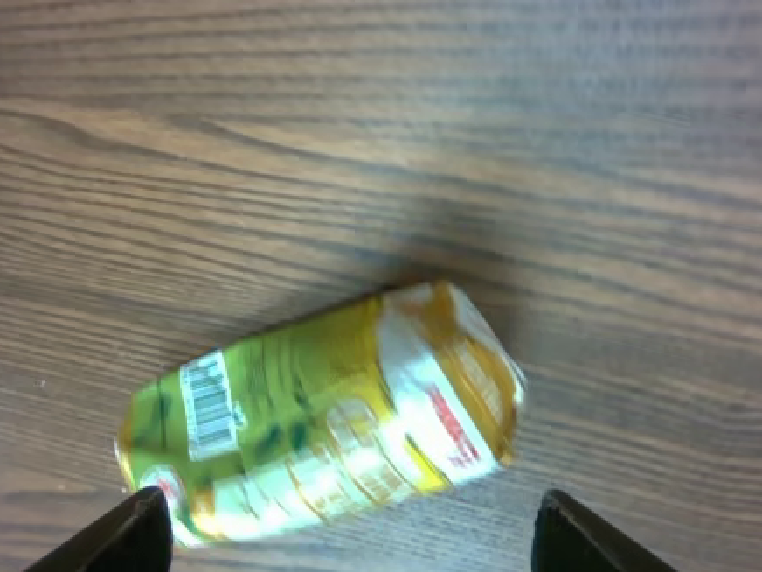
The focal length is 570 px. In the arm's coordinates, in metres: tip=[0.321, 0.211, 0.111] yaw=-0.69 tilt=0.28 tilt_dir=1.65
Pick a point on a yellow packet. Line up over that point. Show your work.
Yellow packet: pixel (345, 413)
Going straight down, the gripper lands at: (396, 384)
Gap right in the picture: about -0.015 m
Gap up in the picture: about -0.011 m
Picture right, in the arm's axes = (cos(yaw), sin(yaw)) = (cos(-0.69), sin(-0.69)) = (0.771, -0.637)
Picture up, in the arm's axes = (-sin(yaw), cos(yaw)) = (0.637, 0.771)
Move = gap right * picture right + gap up * picture up = -0.015 * (0.771, -0.637) + (-0.011) * (0.637, 0.771) = (-0.019, 0.001) m
Target = tip + move = (0.321, 0.211) + (-0.019, 0.001) = (0.302, 0.212) m
Distance to move = sqrt((-0.019)^2 + 0.001^2) = 0.019 m
Lined up already (within 0.02 m)? 0.019 < 0.02, so yes
